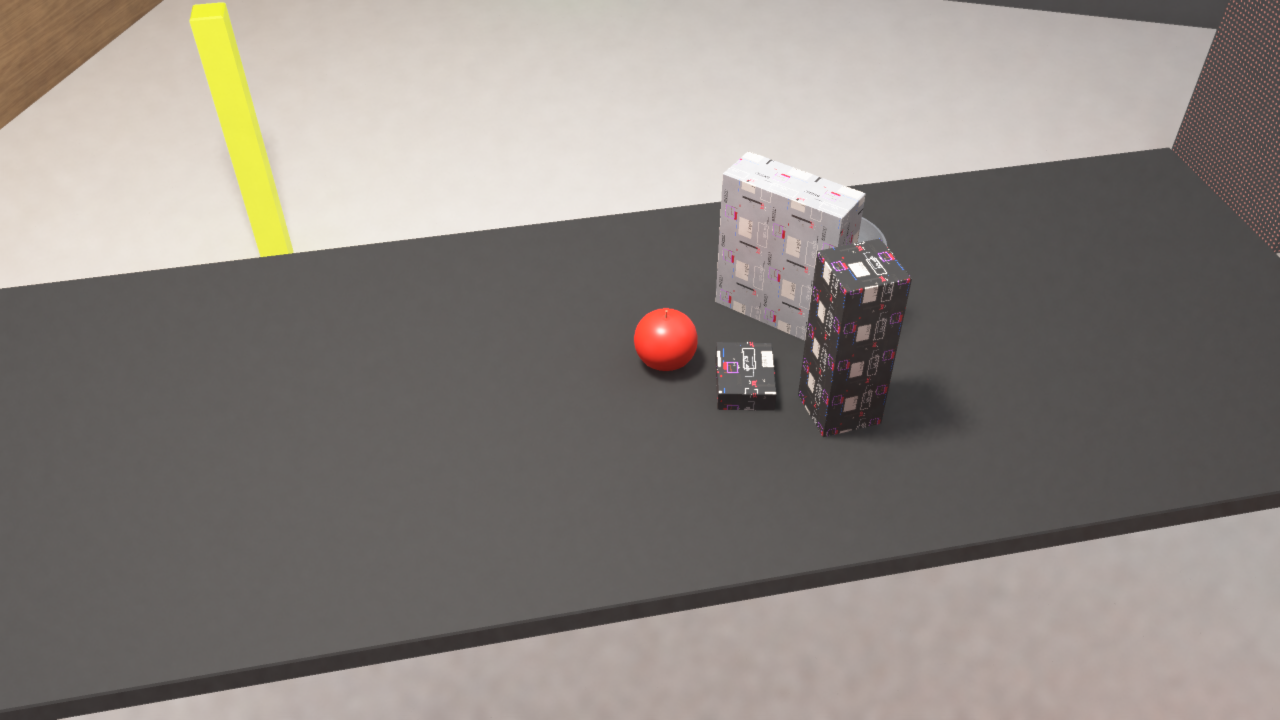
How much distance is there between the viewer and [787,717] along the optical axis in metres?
1.92

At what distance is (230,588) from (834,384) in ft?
2.11

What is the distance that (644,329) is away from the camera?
1.27 m

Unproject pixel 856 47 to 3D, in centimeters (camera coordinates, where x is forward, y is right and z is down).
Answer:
(367.2, 71.8, -103.7)

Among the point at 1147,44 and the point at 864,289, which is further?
the point at 1147,44

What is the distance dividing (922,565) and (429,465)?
1.730 feet

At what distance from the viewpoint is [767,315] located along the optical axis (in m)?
1.35

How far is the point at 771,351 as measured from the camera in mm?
1285

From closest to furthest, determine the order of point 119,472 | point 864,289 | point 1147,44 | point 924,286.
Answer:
1. point 864,289
2. point 119,472
3. point 924,286
4. point 1147,44

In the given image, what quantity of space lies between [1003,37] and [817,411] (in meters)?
2.93

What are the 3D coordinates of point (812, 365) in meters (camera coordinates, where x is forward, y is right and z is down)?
(1.207, 0.188, 0.006)

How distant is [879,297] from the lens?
1098 millimetres

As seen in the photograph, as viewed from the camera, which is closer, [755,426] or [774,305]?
[755,426]

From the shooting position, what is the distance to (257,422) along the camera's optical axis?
1.24 metres

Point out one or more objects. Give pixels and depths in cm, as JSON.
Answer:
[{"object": "box", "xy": [852, 335], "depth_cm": 112.4}]

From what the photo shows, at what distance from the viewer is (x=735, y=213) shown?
128.3 centimetres

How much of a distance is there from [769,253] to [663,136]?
2062 millimetres

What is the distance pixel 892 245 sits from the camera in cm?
147.5
